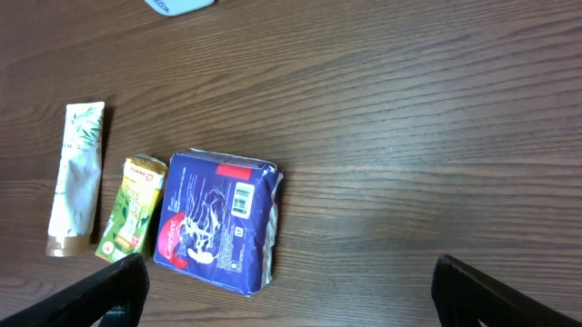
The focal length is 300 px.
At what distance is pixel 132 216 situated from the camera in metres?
0.345

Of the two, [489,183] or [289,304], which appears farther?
[289,304]

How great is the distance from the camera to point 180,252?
30.6cm

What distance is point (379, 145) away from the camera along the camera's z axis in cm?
29.9

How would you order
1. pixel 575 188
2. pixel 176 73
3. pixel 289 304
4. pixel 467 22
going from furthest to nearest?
pixel 176 73 → pixel 289 304 → pixel 467 22 → pixel 575 188

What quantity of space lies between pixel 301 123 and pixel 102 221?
0.327m

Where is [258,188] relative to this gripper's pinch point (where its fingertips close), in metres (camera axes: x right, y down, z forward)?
(-0.028, -0.010, 0.187)

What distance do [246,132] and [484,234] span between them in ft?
0.862

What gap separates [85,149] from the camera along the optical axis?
415mm

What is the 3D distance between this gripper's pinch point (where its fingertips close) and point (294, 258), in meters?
0.240

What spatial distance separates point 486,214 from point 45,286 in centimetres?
61.4

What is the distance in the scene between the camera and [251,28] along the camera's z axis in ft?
1.168

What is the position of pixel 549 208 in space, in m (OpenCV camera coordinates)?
(0.223, 0.040, 0.249)

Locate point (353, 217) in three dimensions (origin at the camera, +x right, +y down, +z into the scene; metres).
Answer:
(0.067, 0.057, 0.305)

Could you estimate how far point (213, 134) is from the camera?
36.6 centimetres

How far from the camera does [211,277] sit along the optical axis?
0.291m

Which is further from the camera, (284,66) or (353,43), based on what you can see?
(284,66)

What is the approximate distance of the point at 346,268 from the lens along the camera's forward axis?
305mm

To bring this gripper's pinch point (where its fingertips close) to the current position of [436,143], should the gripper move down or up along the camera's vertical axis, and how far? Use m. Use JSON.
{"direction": "up", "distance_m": 0.052}

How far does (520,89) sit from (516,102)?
0.012 m

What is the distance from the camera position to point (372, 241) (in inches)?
11.69

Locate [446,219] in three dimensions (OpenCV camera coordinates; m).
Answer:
(0.148, 0.054, 0.275)

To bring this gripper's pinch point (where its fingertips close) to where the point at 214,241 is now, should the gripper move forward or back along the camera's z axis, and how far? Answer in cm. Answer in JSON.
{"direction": "forward", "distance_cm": 19.6}

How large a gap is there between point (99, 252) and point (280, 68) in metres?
0.311

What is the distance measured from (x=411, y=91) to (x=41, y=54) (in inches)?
22.95

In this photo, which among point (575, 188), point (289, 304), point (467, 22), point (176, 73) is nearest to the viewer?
point (575, 188)
